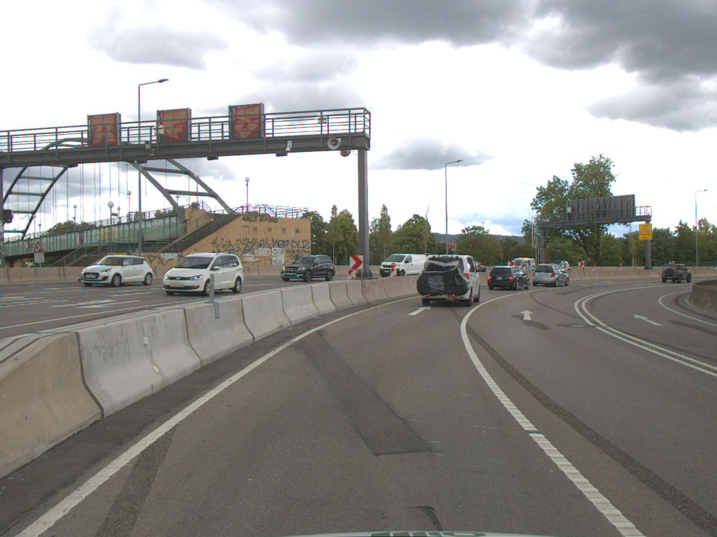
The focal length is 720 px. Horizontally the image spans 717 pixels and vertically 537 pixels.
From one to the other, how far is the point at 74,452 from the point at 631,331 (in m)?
15.3

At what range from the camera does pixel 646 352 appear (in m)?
13.6

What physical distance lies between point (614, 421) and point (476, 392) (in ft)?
6.33

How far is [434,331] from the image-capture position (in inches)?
665

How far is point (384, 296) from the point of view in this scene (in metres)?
29.5

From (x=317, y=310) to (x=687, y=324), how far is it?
10797 mm

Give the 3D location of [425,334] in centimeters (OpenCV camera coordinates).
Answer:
(152, 141, 1617)

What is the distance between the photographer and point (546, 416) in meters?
7.56

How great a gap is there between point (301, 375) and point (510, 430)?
4039mm

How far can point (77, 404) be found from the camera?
684 cm

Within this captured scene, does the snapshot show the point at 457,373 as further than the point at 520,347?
No

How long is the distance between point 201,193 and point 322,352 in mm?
62672

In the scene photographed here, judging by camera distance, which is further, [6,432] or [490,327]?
[490,327]

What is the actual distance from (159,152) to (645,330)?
22.1 meters

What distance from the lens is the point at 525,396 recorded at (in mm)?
8673

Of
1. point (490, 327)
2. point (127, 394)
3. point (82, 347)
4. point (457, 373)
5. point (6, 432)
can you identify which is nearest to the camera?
point (6, 432)

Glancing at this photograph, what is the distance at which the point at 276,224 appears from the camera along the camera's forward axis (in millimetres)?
59425

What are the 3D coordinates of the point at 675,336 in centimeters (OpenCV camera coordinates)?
(757, 156, 1695)

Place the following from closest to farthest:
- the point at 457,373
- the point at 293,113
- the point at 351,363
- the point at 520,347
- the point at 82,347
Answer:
the point at 82,347 → the point at 457,373 → the point at 351,363 → the point at 520,347 → the point at 293,113

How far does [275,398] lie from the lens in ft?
27.9

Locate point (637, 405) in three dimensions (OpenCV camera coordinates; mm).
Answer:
(3238, 1513, 8272)

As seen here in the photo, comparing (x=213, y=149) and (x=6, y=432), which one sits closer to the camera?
(x=6, y=432)

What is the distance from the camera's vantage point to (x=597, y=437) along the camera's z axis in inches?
263
